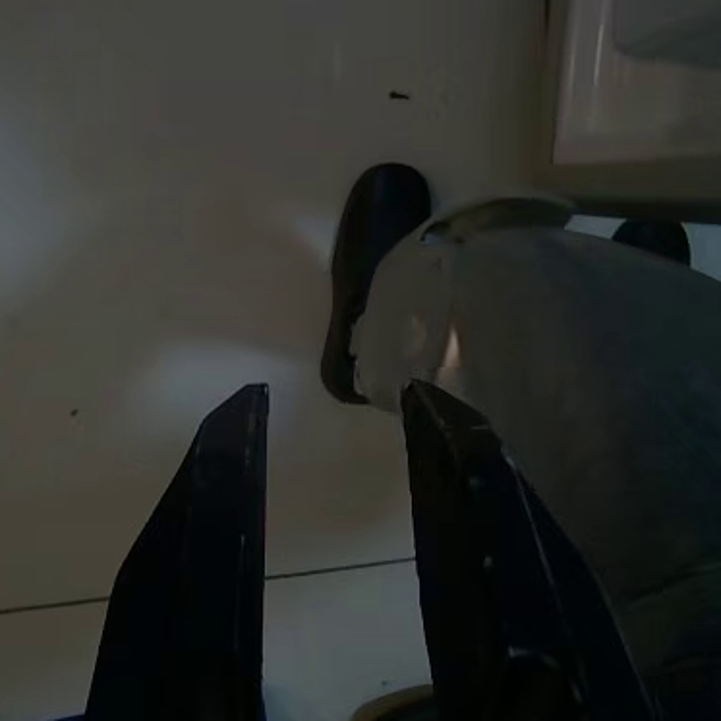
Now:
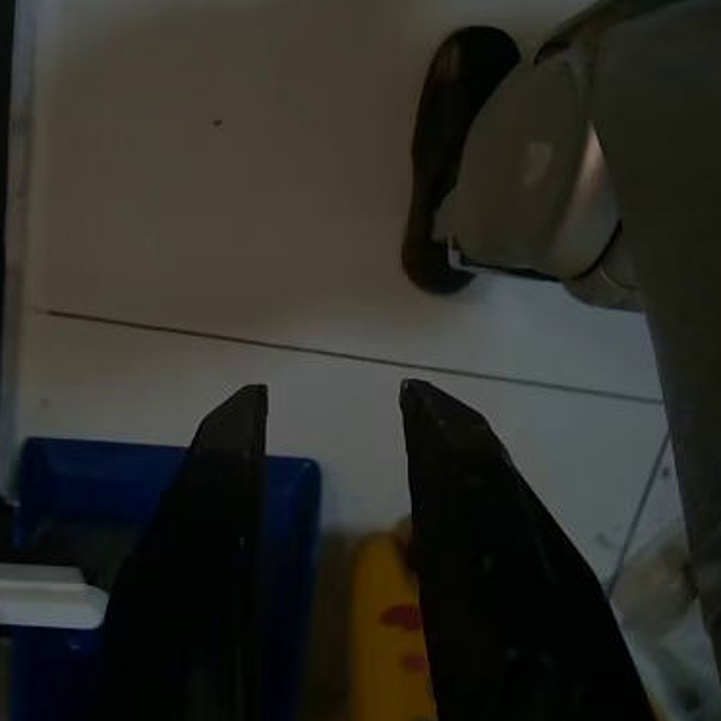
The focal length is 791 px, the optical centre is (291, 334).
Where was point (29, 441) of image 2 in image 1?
out of view
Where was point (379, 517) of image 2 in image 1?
[334, 720]
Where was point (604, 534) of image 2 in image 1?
hidden
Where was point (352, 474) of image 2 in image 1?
[293, 688]
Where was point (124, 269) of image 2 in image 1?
[27, 560]
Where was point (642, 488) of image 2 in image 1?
hidden
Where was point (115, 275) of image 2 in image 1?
[20, 567]
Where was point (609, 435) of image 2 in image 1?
hidden
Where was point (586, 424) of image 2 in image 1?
hidden
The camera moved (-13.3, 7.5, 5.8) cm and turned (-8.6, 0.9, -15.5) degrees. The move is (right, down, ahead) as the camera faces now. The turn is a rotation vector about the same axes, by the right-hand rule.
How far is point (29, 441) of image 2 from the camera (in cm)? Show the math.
Match in image 1: out of view, so can't triangulate
Depth ≈ 67.4 cm
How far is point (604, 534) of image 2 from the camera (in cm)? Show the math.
Match in image 1: hidden, so can't triangulate
Depth ≈ 70.4 cm
